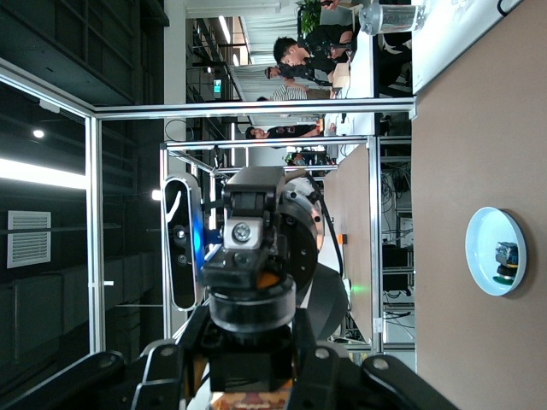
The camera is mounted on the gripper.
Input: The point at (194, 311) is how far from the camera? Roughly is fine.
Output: 6 in.
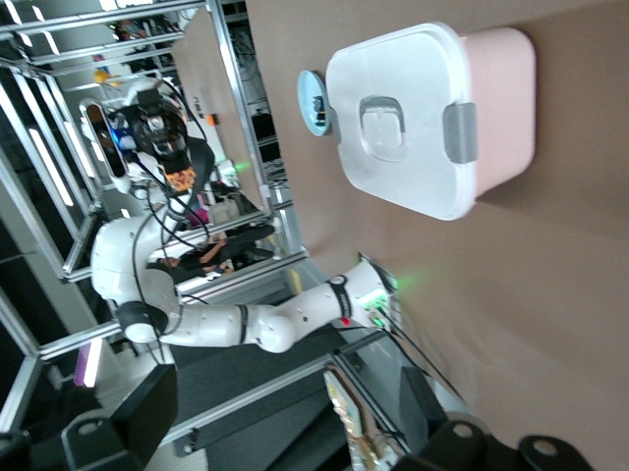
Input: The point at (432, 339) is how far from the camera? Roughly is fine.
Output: 37 in.
